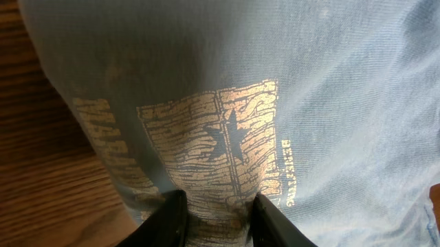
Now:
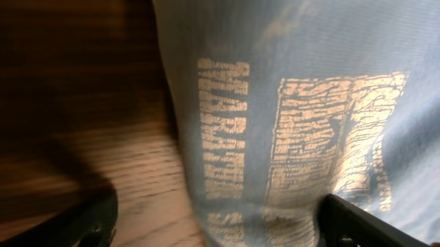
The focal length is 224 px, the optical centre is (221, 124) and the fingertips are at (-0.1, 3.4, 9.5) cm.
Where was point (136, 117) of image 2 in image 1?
[80, 140]
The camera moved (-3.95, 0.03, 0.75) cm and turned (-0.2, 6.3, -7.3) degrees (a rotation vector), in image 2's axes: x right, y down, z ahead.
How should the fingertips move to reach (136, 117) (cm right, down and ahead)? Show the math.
Same point in image 1: (80, 140)
Lens distortion: small
Without the rotation = (80, 140) rotated by (0.2, -6.3, 7.3) degrees = (42, 119)
Parallax in x = 42 − 136 = -94 px
Pixels from centre = 42 − 221 = -179 px
Depth = (focal length × move right − pixels from centre × move ahead) ÷ parallax = (224 × (-3.95) − (-179) × 0.75) ÷ (-94) = (-884.8 − (-134.25)) ÷ (-94) = -750.55 ÷ (-94) = 8.0 cm
Right of the camera = (x − centre x) × depth ÷ focal length = (136 − 221) × 8.0 ÷ 224 = -3.0 cm
Down from the camera = (y − centre y) × depth ÷ focal length = (117 − 124) × 8.0 ÷ 224 = -0.2 cm
From the fingertips = (right, down, depth) − fingertips = (-3.0, -0.2, 8.0) − (-0.1, 3.4, 9.5) = (-2.9, -3.6, -1.5) cm
Would closing now pinch that exact spot? no
